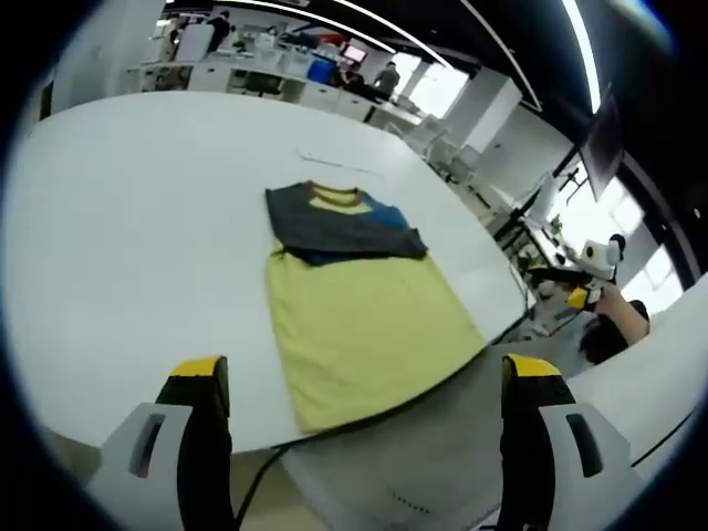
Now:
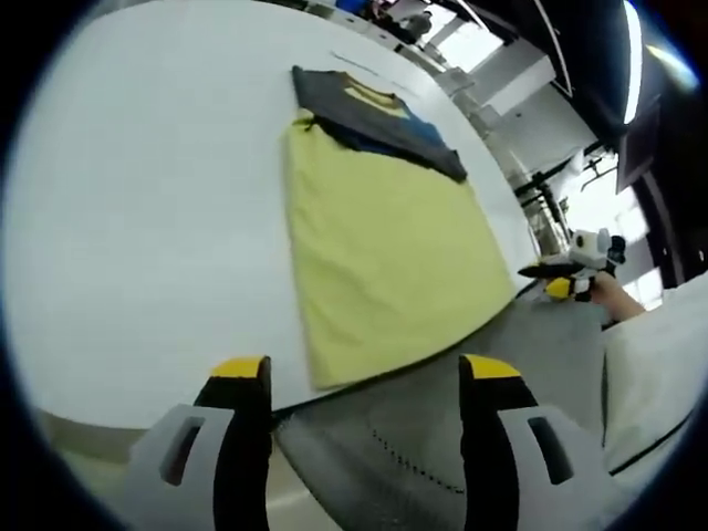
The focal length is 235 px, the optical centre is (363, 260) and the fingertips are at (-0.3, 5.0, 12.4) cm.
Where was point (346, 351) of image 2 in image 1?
[322, 412]
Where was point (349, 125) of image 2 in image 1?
[313, 246]
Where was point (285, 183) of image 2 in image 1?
[270, 306]
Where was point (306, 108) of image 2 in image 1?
[279, 239]
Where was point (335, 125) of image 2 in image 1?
[302, 250]
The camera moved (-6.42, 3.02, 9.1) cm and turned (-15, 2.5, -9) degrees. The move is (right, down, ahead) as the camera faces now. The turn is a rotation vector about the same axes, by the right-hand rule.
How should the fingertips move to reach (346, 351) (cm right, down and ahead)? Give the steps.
Same point in image 1: (322, 412)
Lens distortion: too large to triangulate
Depth ~ 14.7 cm
Right of the camera ~ -1.2 cm
Down from the camera ~ 6.1 cm
From the fingertips = (right, down, depth) - fingertips = (-1.2, 6.1, 14.7) - (-0.3, 5.0, 12.4) = (-0.9, 1.1, 2.3) cm
If I closed now, would that point be between the fingertips? no
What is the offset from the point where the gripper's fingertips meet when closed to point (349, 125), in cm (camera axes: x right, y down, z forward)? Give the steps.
Same point in image 1: (313, 246)
Lens distortion: too large to triangulate
Depth ~ 24.1 cm
Right of the camera ~ -1.7 cm
Down from the camera ~ -15.7 cm
From the fingertips = (right, down, depth) - fingertips = (-1.7, -15.7, 24.1) - (-0.3, 5.0, 12.4) = (-1.4, -20.7, 11.7) cm
If I closed now, would that point be between the fingertips? no
